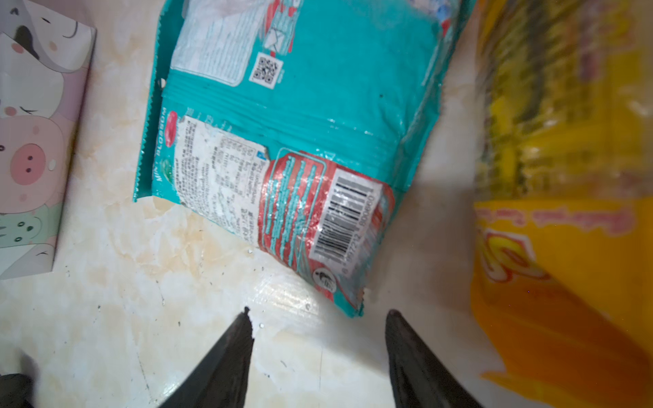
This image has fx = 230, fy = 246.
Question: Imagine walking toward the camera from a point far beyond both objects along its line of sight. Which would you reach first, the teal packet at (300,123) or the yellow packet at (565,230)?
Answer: The teal packet

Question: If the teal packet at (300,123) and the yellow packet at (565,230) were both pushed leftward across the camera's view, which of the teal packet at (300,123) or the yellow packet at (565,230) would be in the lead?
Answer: The teal packet

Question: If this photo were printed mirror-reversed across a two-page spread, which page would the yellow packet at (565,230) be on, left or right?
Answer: Left

